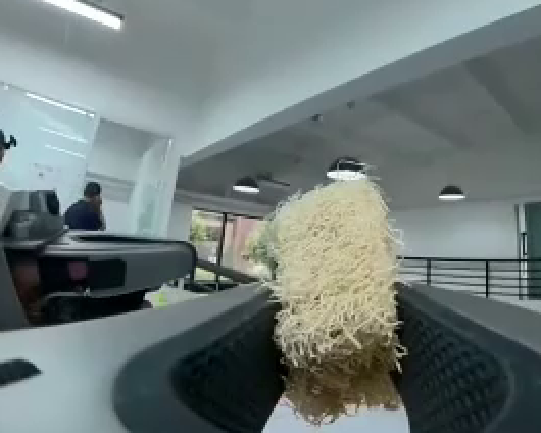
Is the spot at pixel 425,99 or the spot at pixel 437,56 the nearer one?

spot at pixel 437,56

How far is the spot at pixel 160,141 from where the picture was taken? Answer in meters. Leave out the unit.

4.21

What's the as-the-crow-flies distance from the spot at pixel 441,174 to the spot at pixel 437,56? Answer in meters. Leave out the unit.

5.79

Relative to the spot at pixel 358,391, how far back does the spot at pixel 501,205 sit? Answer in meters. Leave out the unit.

4.99

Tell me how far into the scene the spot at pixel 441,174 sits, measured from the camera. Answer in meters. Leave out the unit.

6.09

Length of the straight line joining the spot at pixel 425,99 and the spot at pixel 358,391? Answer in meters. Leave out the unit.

5.06

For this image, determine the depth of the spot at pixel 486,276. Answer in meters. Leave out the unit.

5.38

